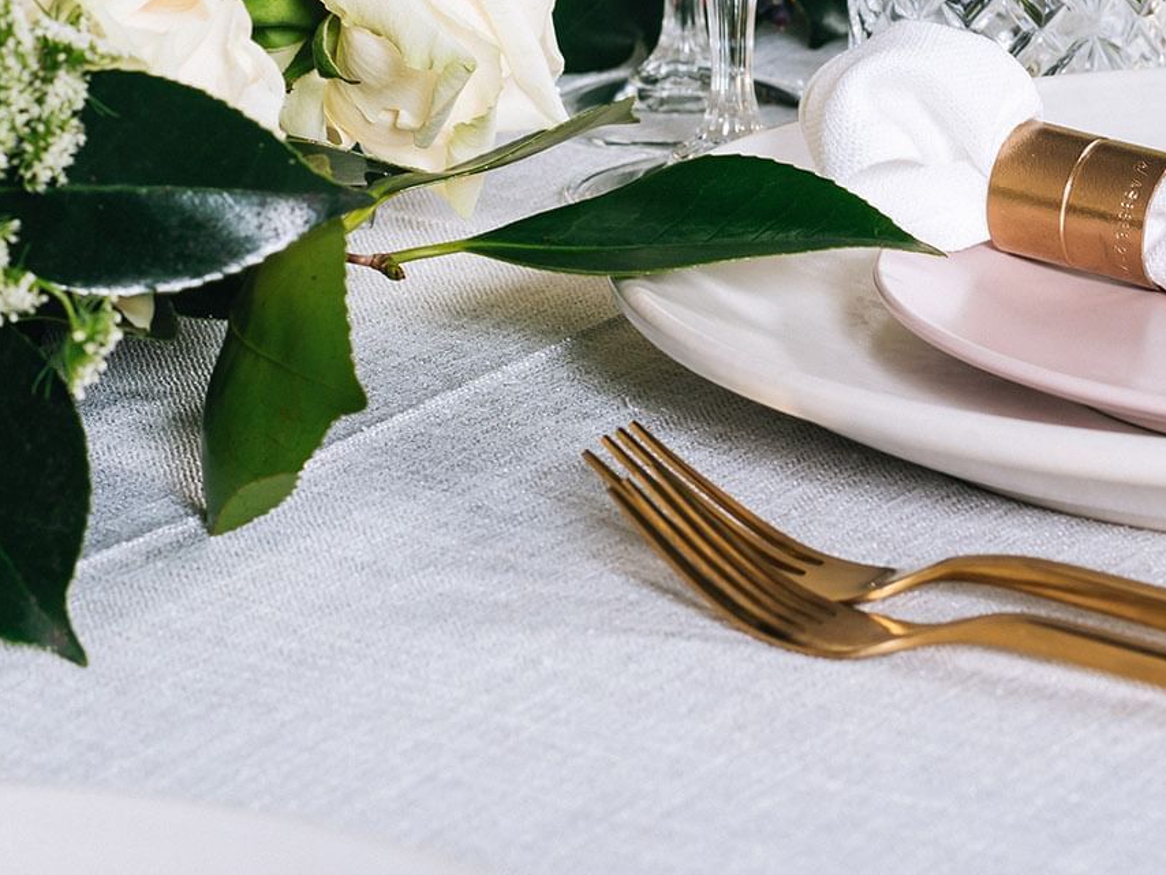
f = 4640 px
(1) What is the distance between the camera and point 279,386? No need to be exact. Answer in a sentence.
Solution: From where the picture was taken, point 279,386 is about 92cm away.
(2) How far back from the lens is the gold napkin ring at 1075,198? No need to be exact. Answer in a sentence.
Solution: Relative to the camera, the gold napkin ring at 1075,198 sits at a depth of 96cm.
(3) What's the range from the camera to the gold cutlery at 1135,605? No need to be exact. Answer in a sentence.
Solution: The gold cutlery at 1135,605 is at a depth of 84cm.
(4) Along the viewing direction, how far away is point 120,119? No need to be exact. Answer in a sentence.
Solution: From the lens, point 120,119 is about 90cm away.
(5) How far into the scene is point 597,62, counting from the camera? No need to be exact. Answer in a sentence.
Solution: Point 597,62 appears at a camera distance of 121cm.
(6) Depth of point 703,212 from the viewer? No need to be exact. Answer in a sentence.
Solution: Measured from the camera, point 703,212 is 95cm away.
